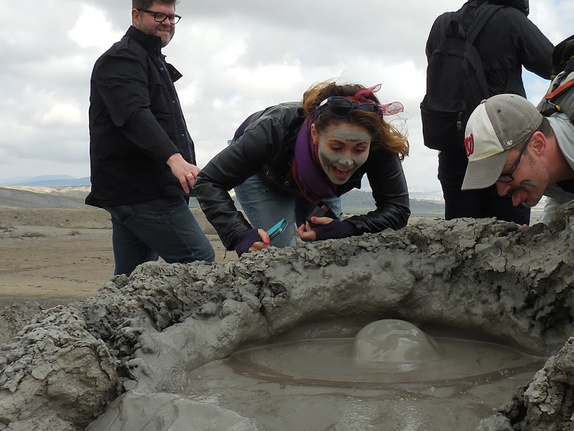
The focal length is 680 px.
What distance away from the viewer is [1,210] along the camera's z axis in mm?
29963

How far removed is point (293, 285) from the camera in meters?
2.47

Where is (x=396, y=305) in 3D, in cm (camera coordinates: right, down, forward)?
(41, 33, 252)

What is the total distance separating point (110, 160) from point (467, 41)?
6.00ft

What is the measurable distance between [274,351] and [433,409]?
0.71 meters

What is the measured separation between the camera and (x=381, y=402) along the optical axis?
1.91 metres

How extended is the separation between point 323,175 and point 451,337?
3.22 ft

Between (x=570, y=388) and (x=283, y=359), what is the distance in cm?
101

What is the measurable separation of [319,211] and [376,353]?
1094 millimetres

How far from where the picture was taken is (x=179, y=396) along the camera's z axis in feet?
6.29

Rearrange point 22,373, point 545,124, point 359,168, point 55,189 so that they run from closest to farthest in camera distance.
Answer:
point 22,373 → point 545,124 → point 359,168 → point 55,189

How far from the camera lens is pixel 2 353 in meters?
2.12

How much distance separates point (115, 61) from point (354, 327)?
1.85m

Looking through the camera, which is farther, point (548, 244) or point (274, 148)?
point (274, 148)

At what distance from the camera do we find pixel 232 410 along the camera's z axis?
1.86 metres

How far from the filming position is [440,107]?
323 centimetres

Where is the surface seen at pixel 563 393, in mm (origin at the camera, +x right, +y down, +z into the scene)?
(684, 443, 1618)

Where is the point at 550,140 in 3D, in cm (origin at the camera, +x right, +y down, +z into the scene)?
(90, -26, 225)

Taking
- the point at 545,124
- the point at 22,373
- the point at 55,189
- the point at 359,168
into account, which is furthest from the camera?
the point at 55,189

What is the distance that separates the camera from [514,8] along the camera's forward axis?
324 centimetres

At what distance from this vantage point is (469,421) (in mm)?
1775

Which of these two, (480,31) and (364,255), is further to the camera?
(480,31)

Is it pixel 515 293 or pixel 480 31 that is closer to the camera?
pixel 515 293
